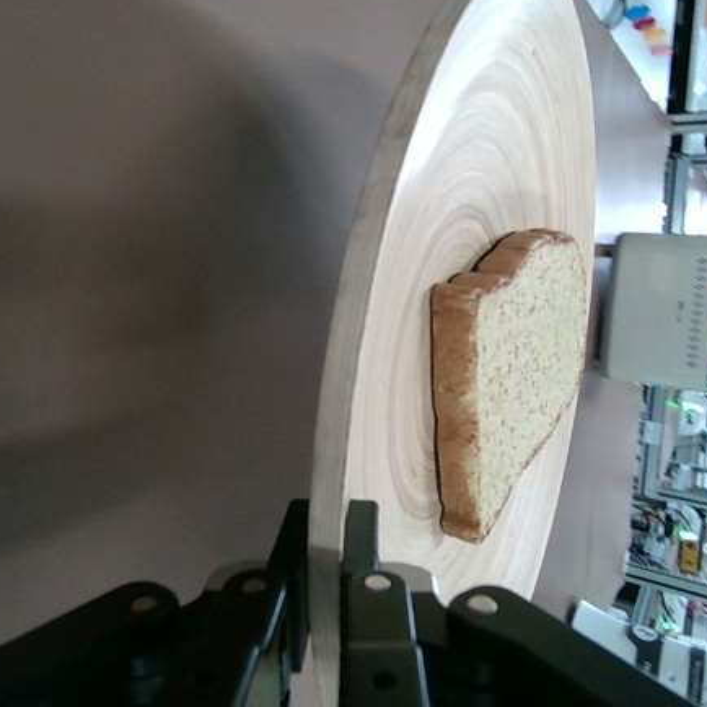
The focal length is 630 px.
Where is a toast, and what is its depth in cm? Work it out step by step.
Location: (512, 383)
Opposite edges: (509, 235), (509, 497)
Size in pixels = 497 - 235 = 262 px
Physical size ≈ 12.2 cm
Depth = focal length · physical size / size in pixels = 630 · 12.2 / 262 = 29.3 cm
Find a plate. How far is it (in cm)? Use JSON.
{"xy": [399, 331], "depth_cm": 21.9}
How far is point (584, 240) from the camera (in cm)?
36.2
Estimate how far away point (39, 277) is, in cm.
21.3
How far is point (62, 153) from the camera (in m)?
0.216
